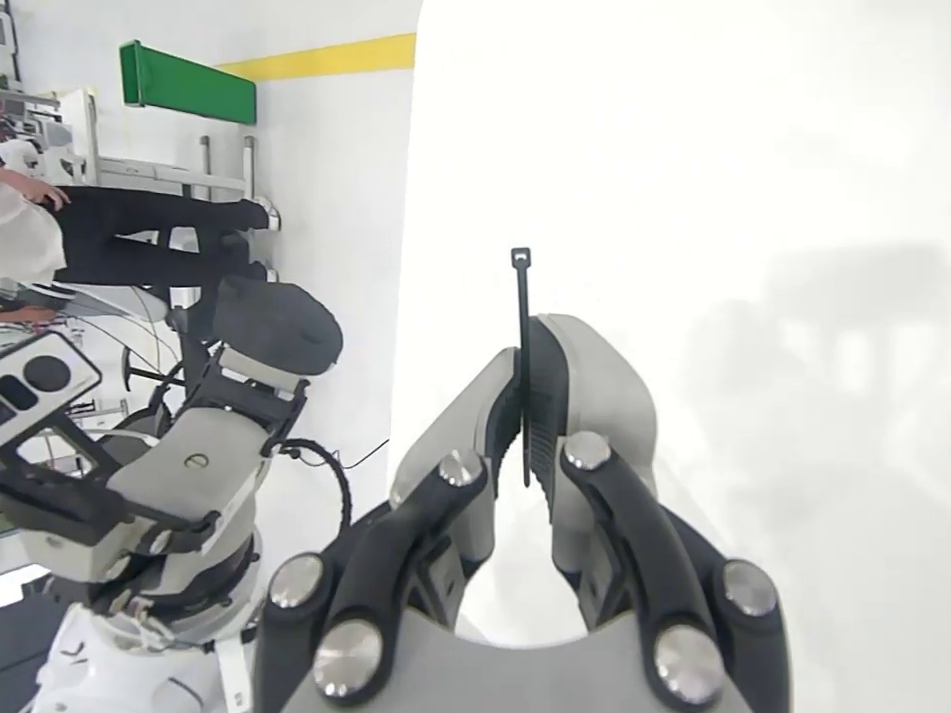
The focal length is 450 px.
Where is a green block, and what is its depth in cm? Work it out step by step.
Pixel: (157, 79)
Edges: (183, 112), (191, 62)
Size in pixels = √((191 − 183)² + (112 − 62)²) = 51 px
Real size ≈ 21.3 cm
Depth = focal length × real size ÷ size in pixels = 450 × 21.3 ÷ 51 = 187.9 cm
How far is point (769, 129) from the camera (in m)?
0.234
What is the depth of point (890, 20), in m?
0.200
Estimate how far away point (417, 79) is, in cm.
41.1
